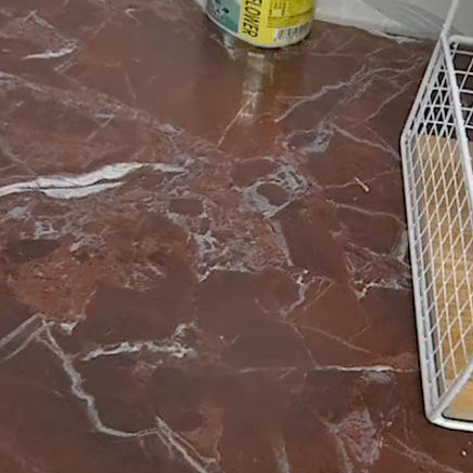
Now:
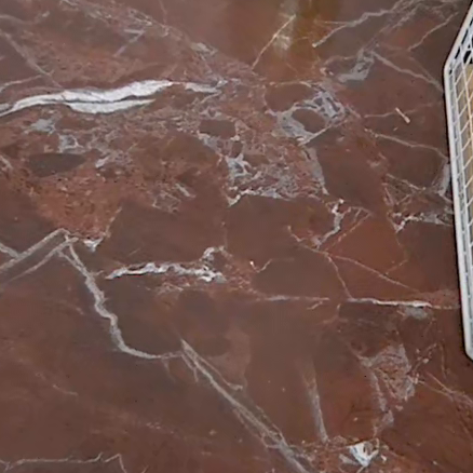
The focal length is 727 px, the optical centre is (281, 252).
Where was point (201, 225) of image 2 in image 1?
[172, 302]
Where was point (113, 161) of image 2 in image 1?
[87, 244]
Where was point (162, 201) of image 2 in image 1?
[135, 281]
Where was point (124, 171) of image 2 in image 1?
[98, 253]
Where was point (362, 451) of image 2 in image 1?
out of view
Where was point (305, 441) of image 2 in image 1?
out of view
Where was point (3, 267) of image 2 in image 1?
out of view
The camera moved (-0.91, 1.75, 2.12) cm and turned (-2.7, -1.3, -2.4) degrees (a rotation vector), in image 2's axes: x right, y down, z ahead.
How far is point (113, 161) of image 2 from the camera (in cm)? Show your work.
In image 1: (87, 244)
Lens distortion: small, but non-square pixels can throw off triangulation
Estimated depth ~ 37.9 cm
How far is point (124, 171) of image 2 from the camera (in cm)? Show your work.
In image 1: (98, 253)
Lens distortion: small, but non-square pixels can throw off triangulation
Estimated depth ~ 37.6 cm
